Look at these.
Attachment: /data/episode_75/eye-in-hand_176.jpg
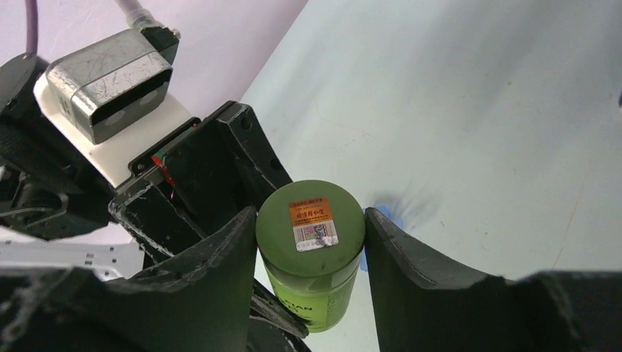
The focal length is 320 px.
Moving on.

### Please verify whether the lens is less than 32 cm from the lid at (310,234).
Yes.

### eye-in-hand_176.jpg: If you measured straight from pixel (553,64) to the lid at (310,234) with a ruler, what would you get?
About 44.4 cm apart.

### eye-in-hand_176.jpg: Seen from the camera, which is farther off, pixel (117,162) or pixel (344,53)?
pixel (344,53)

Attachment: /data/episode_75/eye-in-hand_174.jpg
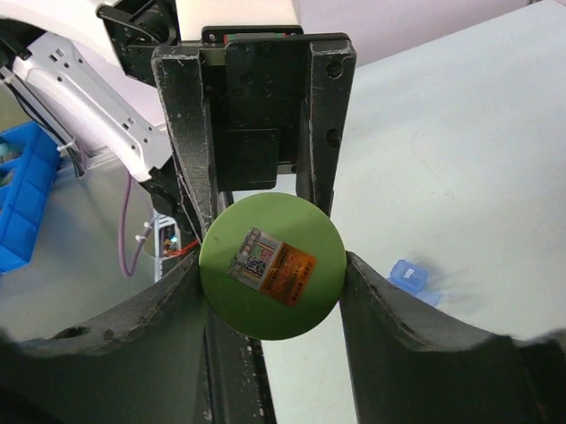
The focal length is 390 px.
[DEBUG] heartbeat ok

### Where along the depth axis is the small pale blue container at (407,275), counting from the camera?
Maybe 46.9 cm.

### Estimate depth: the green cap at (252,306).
12.5 cm or so.

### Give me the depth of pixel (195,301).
The depth is 11.8 cm.

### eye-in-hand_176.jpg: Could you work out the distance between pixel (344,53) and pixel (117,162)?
About 53.9 cm apart.

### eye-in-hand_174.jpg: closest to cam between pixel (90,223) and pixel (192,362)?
Pixel (192,362), by the look of it.

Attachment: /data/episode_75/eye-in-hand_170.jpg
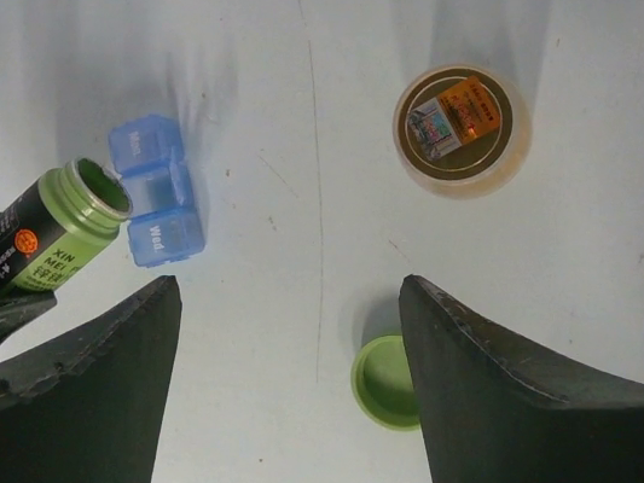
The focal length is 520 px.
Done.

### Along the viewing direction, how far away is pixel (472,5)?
Pixel (472,5) sits about 25.1 cm away.

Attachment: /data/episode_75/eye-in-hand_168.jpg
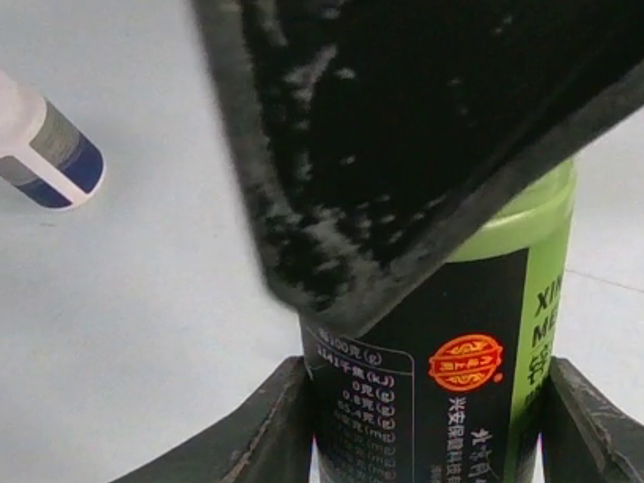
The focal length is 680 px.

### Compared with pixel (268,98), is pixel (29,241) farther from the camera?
Yes.

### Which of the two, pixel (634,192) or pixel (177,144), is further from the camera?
Pixel (177,144) sits farther back.

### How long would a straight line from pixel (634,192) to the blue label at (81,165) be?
Straight line: 33.0 cm.

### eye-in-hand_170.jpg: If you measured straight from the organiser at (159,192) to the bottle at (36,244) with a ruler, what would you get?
Estimated: 7.8 cm.

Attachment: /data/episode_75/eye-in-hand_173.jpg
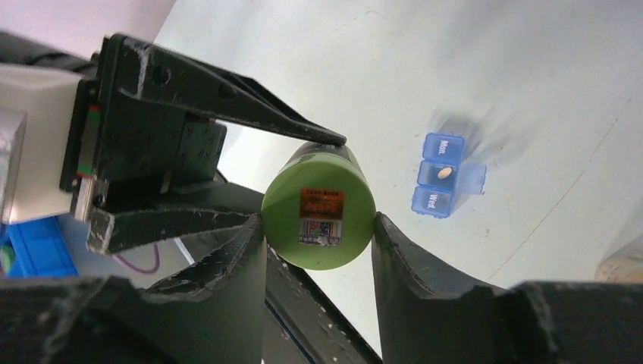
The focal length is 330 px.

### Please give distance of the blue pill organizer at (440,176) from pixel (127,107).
approx 28.6 cm

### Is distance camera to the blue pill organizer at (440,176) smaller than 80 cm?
Yes.

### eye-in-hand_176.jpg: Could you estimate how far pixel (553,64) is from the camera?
Roughly 40.1 cm.

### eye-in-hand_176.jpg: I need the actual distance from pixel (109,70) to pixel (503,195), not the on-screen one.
Looks like 40.4 cm.

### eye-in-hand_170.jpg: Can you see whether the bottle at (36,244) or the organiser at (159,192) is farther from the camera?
Probably the organiser.

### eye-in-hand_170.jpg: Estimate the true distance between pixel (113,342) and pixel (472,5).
Estimated: 23.4 cm.

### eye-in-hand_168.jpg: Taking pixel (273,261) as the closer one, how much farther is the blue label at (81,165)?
Just about 37.6 cm.

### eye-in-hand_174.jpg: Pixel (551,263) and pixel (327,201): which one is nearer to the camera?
Pixel (327,201) is closer.

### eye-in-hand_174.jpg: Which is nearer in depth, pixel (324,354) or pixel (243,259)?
Going with pixel (243,259).

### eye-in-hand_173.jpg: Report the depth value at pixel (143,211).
I'd estimate 14.9 cm.

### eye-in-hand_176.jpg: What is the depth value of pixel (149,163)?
Roughly 17.2 cm from the viewpoint.

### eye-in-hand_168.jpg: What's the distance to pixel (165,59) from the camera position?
Around 50.3 cm.

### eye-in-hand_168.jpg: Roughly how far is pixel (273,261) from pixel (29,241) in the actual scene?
They're about 42.9 cm apart.

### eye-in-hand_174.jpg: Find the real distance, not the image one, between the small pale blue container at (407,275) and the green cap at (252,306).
38.2 cm

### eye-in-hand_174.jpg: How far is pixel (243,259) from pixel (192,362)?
3.5 cm

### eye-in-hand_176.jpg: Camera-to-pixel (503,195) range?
Pixel (503,195) sits about 37.6 cm away.

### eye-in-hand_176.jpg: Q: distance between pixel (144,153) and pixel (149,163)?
Looks like 0.6 cm.

